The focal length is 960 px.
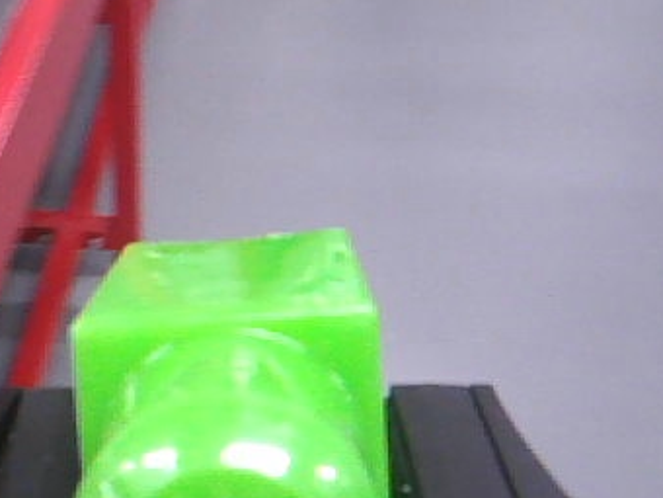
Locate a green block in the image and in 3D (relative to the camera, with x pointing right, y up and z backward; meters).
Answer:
[223, 338], at (-0.011, -0.009, -0.102)

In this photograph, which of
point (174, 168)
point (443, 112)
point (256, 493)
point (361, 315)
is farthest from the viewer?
point (443, 112)

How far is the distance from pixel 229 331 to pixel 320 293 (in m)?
0.012

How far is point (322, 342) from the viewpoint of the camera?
105mm

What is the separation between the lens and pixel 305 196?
232.7 cm

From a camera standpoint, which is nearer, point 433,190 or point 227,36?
point 433,190

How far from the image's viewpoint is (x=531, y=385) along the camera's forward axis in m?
1.963

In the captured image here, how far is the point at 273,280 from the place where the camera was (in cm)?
11.3

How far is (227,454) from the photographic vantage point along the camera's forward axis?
0.282 feet

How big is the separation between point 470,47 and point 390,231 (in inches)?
35.87

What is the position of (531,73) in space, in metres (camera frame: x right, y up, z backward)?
(0.566, 0.503, -2.835)

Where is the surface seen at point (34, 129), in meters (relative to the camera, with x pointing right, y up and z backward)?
(-0.224, 0.089, -0.716)

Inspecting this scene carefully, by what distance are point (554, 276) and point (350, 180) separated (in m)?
0.523

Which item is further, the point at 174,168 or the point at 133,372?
the point at 174,168

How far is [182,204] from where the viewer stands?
2.264 m

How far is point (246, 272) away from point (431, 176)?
2325 millimetres

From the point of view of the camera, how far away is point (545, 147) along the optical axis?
2.556 meters

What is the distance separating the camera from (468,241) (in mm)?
2257
